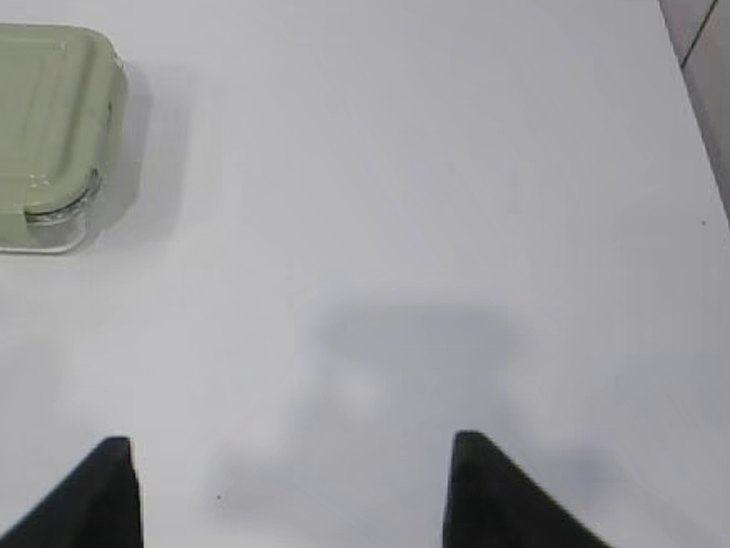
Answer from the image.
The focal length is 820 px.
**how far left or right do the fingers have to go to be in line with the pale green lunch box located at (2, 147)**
left: 131 millimeters

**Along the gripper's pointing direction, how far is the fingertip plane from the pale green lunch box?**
295 millimeters

